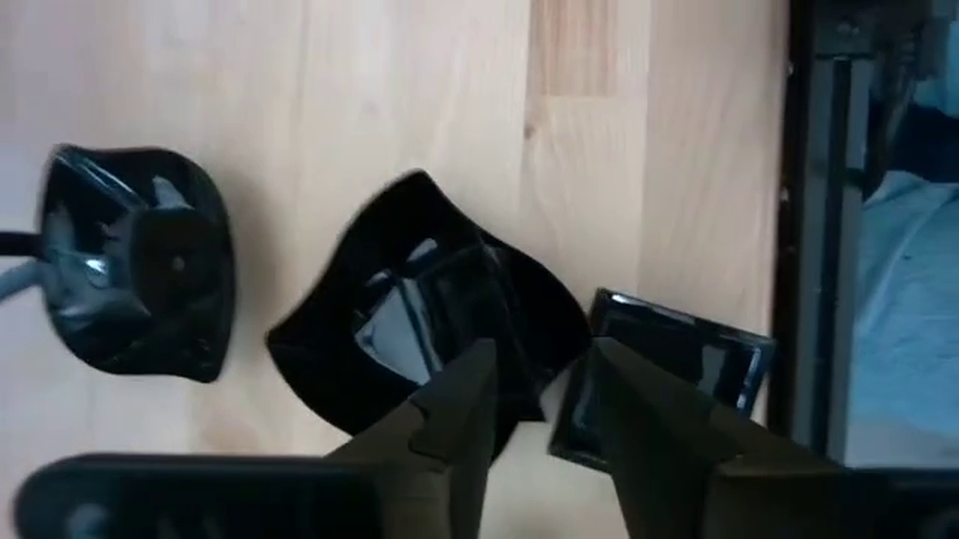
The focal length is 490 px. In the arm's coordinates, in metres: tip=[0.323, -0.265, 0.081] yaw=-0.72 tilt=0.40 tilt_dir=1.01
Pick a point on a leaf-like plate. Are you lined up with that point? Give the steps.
Leaf-like plate: at (420, 324)
Where the gripper would land: (525, 338)
Offset right in the image: about -0.038 m
Offset up in the image: about 0.004 m
Image right, in the arm's axes = (cos(yaw), sin(yaw)) = (cos(-0.72), sin(-0.72)) = (0.752, -0.659)
Image up, in the arm's axes = (-sin(yaw), cos(yaw)) = (0.659, 0.752)
Move = offset right * image right + offset up * image up = -0.038 * (0.752, -0.659) + 0.004 * (0.659, 0.752) = (-0.026, 0.028) m
Goal = tip + move = (0.323, -0.265) + (-0.026, 0.028) = (0.297, -0.237) m
Length of the move = sqrt((-0.026)^2 + 0.028^2) = 0.038 m
Lined up (within 0.02 m)? 0.038 >= 0.02, so no
